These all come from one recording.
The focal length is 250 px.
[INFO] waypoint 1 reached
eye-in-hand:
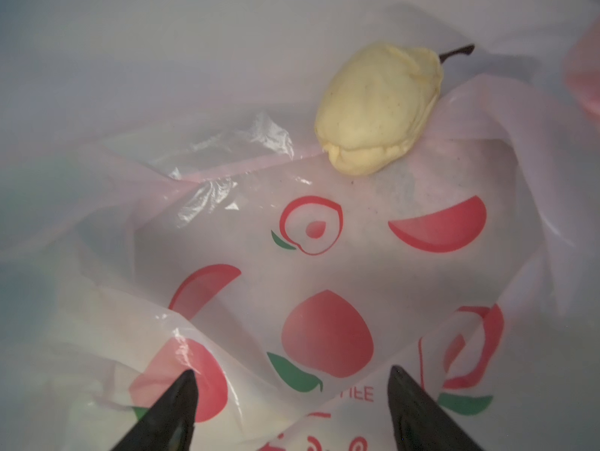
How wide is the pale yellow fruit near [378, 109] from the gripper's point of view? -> about 67 millimetres
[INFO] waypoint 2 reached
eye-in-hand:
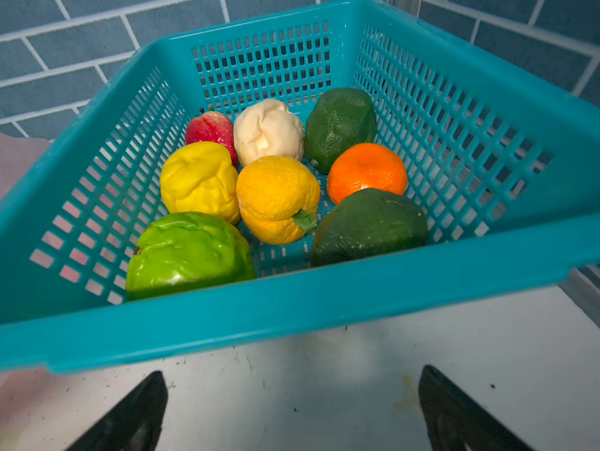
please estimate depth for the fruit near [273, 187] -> about 168 millimetres
